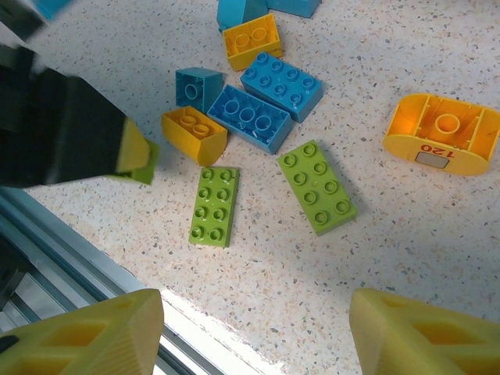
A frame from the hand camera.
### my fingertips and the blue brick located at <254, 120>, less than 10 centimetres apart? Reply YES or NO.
NO

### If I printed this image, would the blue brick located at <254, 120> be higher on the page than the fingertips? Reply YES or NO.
YES

